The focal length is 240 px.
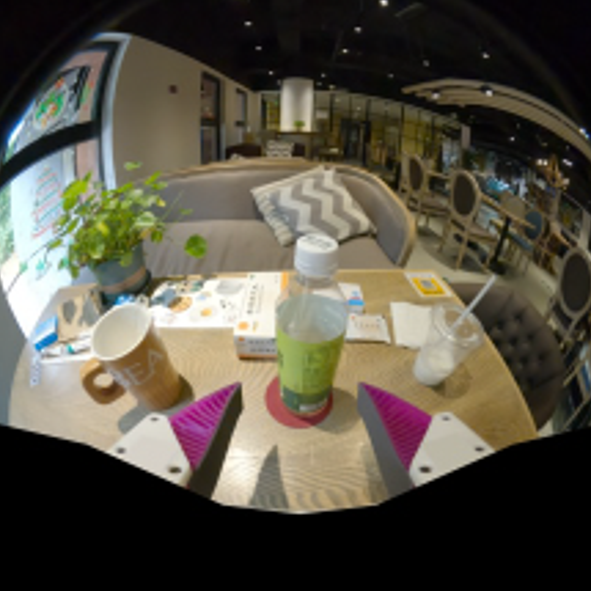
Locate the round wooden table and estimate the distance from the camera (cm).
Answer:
[322,463], 22.6 cm

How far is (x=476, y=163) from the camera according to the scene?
3.818 meters

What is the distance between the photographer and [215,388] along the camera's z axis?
0.989 feet

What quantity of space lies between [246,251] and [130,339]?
2.776ft

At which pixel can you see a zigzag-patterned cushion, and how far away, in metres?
[314, 204], 1.085 metres

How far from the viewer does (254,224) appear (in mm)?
1235

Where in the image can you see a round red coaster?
(295, 419)

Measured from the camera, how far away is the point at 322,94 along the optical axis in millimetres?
4166

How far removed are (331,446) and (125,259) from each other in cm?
45.3

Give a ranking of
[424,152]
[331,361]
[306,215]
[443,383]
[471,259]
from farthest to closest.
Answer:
[424,152], [471,259], [306,215], [443,383], [331,361]

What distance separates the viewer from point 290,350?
203 millimetres

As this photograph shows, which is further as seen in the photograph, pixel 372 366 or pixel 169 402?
pixel 372 366

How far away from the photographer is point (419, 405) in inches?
11.04

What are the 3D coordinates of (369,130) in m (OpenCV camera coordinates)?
(1.785, -4.035, 4.624)

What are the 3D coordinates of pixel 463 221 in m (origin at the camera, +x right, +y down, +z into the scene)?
(1.598, -0.713, 1.796)

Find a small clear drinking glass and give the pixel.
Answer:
[446, 344]

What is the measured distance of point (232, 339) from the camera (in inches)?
14.79

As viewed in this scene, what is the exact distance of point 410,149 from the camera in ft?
15.393

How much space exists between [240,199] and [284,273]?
1.002 metres

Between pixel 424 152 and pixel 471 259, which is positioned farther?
pixel 424 152

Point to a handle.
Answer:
(92,375)

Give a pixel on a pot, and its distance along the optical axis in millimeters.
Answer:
[122, 276], 386 millimeters

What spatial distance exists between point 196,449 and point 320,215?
110.6cm
